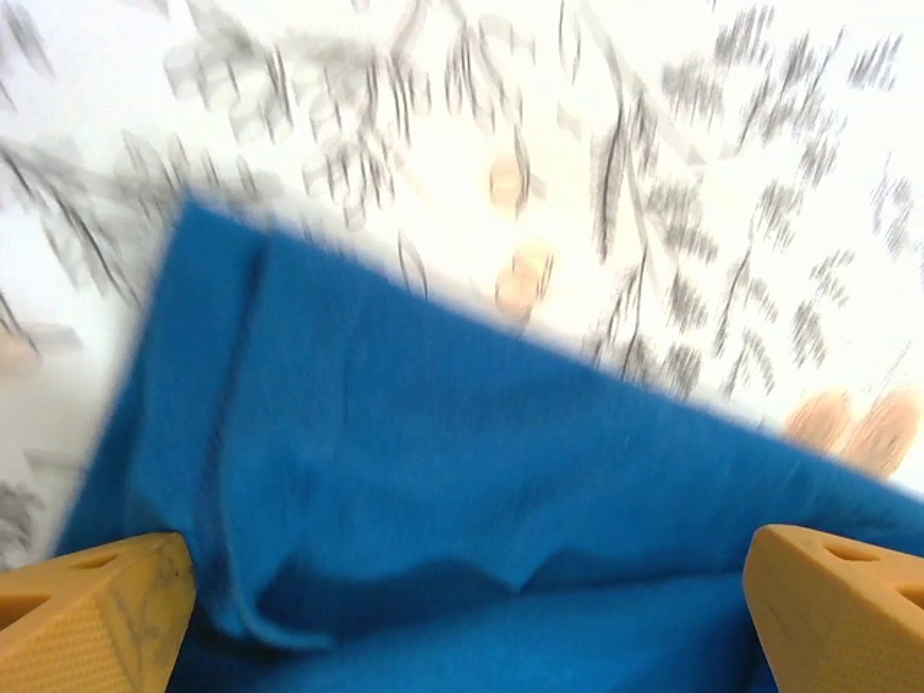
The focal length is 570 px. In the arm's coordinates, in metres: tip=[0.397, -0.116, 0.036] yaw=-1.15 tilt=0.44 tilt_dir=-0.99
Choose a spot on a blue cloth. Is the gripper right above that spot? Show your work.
Blue cloth: pixel (433, 432)
Going straight down, the gripper lands at: (422, 490)
Offset right in the picture ≈ 0.003 m
Offset up in the picture ≈ 0.012 m
Picture right, in the arm's axes = (cos(yaw), sin(yaw)) = (cos(-1.15), sin(-1.15)) = (0.408, -0.913)
Picture up, in the arm's axes = (-sin(yaw), cos(yaw)) = (0.913, 0.408)
Move = offset right × picture right + offset up × picture up = 0.003 × (0.408, -0.913) + 0.012 × (0.913, 0.408) = (0.012, 0.002) m
Target = tip + move = (0.397, -0.116) + (0.012, 0.002) = (0.409, -0.114) m
Distance to move = √(0.012² + 0.002²) = 0.012 m
Lined up (within 0.02 m)? 0.012 < 0.02, so yes
